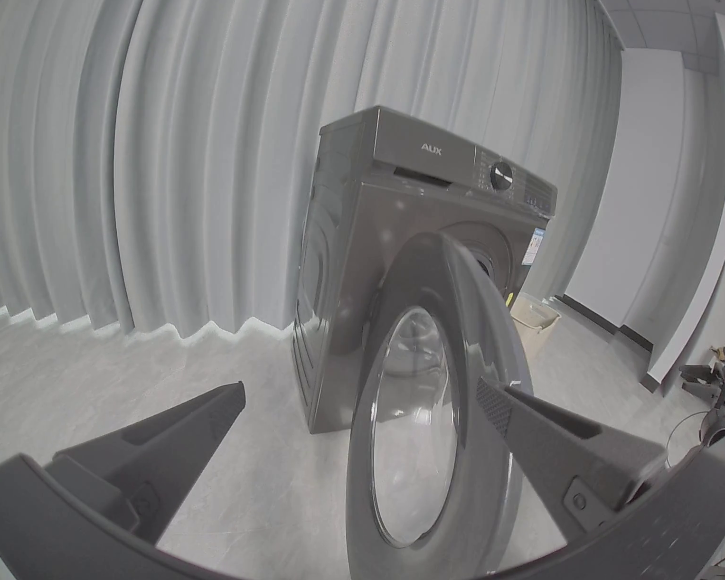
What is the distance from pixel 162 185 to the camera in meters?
0.599

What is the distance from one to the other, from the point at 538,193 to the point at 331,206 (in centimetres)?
51.6

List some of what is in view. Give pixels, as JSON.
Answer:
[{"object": "open door", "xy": [430, 418]}]

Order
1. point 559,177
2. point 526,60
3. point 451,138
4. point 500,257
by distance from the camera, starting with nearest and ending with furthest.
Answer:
point 451,138, point 500,257, point 526,60, point 559,177

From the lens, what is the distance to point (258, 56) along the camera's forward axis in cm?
50.4

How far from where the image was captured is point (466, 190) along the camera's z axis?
0.425 meters

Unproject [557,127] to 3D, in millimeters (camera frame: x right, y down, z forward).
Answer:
(1264, -990, 1107)

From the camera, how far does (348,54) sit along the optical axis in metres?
0.601

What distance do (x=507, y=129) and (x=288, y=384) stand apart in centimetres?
152.4

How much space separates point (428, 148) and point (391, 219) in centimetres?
13.6

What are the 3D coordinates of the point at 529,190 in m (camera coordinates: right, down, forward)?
(0.404, -0.228, 0.495)

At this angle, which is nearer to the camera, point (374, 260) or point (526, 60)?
point (374, 260)

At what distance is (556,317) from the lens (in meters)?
1.028

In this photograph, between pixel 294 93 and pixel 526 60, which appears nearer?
pixel 294 93

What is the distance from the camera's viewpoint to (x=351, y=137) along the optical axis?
39.3 cm

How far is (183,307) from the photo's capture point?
31.87 inches

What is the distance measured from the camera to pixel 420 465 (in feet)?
2.195

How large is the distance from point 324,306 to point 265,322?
2.060ft
